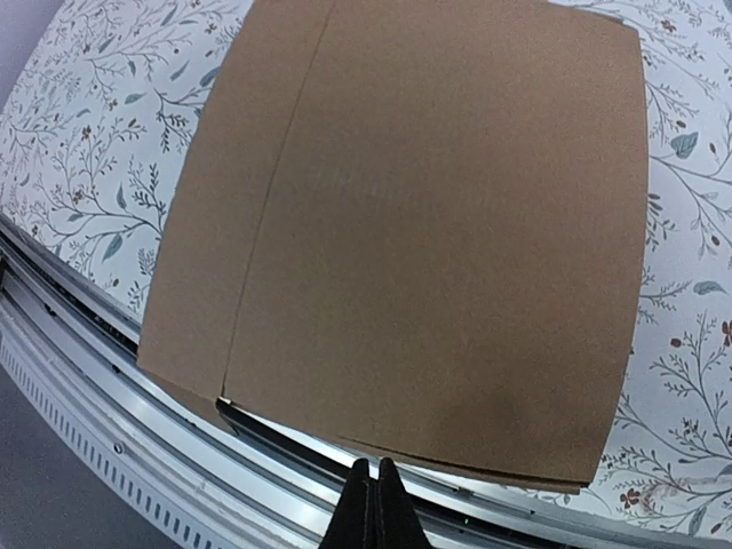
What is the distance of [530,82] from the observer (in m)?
0.168

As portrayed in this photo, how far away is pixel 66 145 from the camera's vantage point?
1.115ft

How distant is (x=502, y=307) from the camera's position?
158mm

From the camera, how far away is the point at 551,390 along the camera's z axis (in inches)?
5.94

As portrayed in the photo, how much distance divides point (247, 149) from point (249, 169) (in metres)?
0.012

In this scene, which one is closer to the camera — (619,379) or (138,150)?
(619,379)

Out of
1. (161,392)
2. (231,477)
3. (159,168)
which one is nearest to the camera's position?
(231,477)

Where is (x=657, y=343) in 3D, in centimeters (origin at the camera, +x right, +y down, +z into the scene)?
(18.2, 4.5, 19.6)

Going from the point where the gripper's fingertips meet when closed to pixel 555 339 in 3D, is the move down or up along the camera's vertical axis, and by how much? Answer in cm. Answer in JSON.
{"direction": "up", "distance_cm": 2.4}

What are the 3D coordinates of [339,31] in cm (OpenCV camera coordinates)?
(-1.6, -13.2, 18.5)

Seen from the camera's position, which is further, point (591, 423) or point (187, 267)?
point (187, 267)

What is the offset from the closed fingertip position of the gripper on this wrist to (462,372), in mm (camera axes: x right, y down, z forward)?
(39, -11, 64)

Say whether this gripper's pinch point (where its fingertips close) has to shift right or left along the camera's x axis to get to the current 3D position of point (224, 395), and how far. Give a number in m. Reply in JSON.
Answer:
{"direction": "left", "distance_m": 0.069}

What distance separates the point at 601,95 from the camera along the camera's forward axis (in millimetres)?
162

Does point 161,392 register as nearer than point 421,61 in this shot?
No

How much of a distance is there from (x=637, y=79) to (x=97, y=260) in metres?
0.429

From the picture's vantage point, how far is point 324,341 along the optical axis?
0.546 ft

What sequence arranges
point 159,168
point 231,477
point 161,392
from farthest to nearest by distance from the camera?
1. point 159,168
2. point 161,392
3. point 231,477

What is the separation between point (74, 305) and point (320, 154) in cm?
30.4

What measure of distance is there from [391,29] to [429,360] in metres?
0.169

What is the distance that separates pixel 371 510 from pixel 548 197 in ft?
0.481

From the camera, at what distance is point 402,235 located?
16.8 centimetres

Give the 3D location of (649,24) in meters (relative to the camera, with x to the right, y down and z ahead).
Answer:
(0.233, -0.205, 0.218)

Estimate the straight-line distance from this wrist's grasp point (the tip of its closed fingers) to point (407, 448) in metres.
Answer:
0.070

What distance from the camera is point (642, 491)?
18.3 centimetres

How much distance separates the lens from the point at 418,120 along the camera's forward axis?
173 mm

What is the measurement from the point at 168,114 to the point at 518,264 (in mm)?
316
